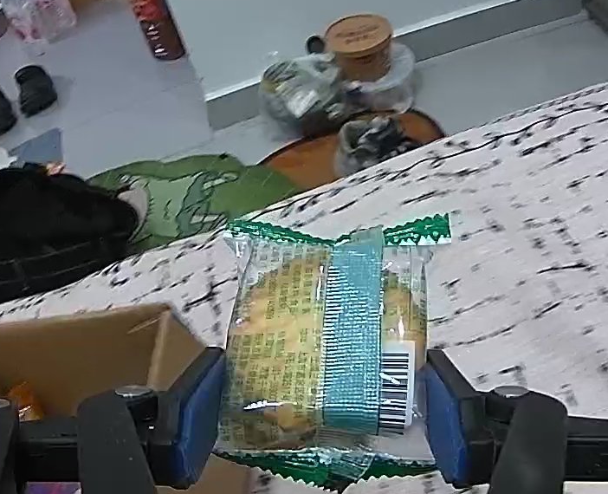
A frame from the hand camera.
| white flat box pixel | no white flat box in view |
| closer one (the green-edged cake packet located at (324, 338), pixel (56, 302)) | the green-edged cake packet located at (324, 338) |
